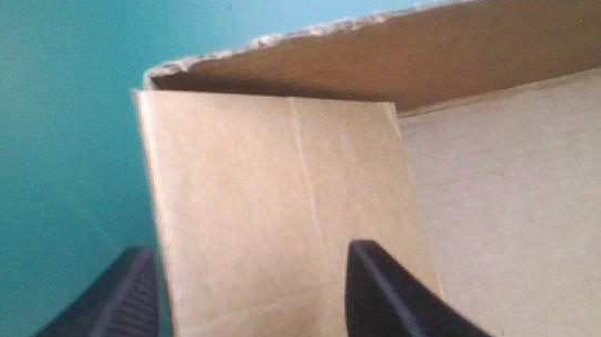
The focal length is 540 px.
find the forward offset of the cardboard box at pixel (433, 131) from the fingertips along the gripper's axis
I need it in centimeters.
10.2 cm
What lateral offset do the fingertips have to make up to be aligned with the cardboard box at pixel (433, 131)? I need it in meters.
right by 0.074 m
